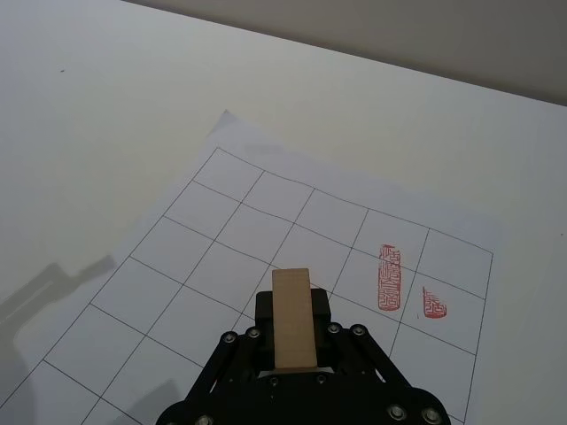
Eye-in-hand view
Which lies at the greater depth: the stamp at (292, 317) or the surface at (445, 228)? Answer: The surface at (445, 228).
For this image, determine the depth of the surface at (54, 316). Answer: Around 186 mm.
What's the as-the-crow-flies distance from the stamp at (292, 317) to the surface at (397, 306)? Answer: Around 69 mm.
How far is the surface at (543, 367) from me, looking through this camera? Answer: Around 178 mm.
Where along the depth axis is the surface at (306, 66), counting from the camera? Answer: Around 311 mm.
